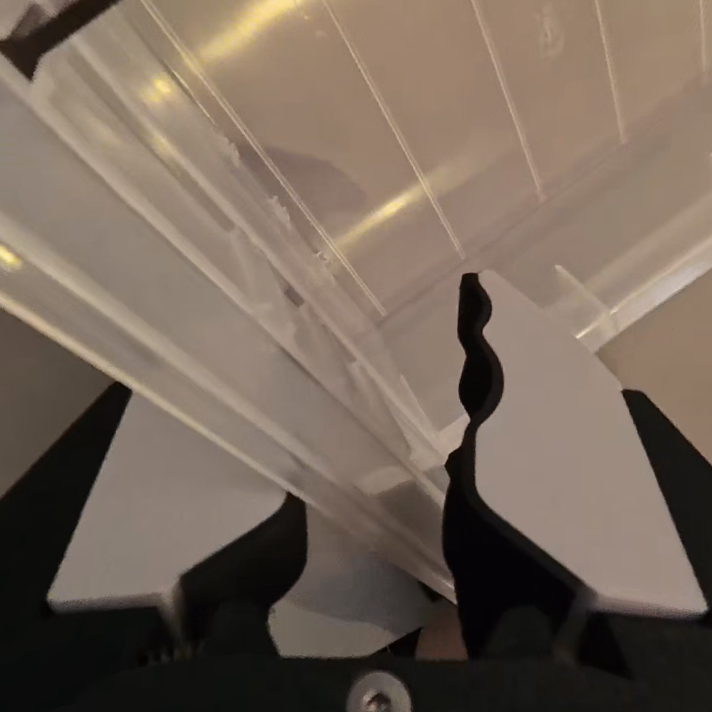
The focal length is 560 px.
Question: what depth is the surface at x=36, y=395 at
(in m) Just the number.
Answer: 0.170

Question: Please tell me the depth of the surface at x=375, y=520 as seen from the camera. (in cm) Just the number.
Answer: 9.9

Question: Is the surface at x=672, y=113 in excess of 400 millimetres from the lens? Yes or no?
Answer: no

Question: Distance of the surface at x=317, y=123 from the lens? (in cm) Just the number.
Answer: 15.4

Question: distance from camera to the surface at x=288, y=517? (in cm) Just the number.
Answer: 7.4

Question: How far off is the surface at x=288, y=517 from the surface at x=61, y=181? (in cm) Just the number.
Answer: 5.0

